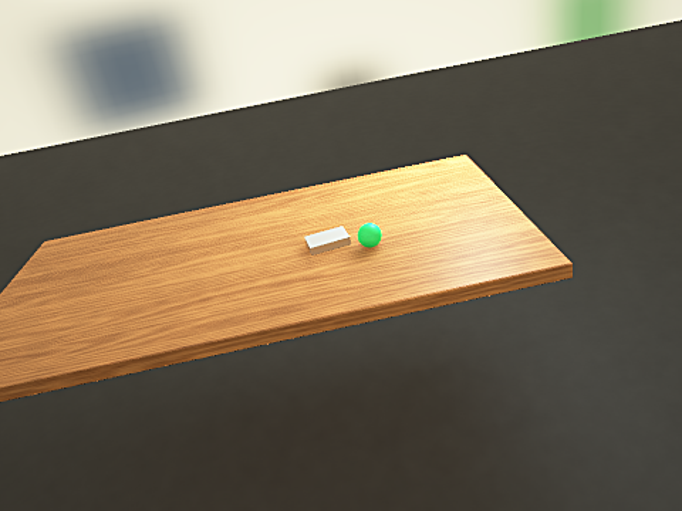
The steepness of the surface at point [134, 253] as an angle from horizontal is 0 deg.
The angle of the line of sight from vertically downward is 62 deg.
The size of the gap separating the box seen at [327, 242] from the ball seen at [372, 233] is 21 millimeters.
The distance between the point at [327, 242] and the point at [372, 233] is 100 millimeters.
